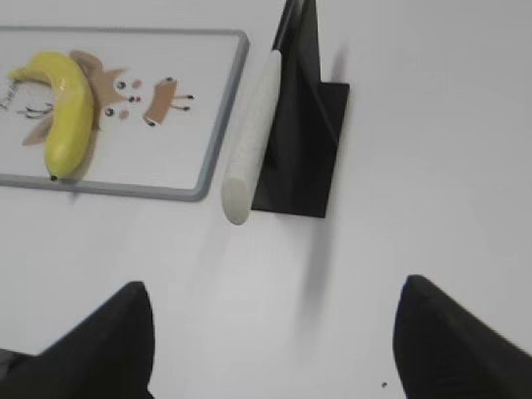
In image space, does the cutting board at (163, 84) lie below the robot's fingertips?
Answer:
No.
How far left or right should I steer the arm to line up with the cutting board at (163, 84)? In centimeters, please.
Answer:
Something like 11.0 cm left.
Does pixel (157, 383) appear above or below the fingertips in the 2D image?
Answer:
Pixel (157, 383) appears below the fingertips in the 2D image.
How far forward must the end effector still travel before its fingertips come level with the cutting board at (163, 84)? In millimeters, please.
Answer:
428 mm from the fingertips.
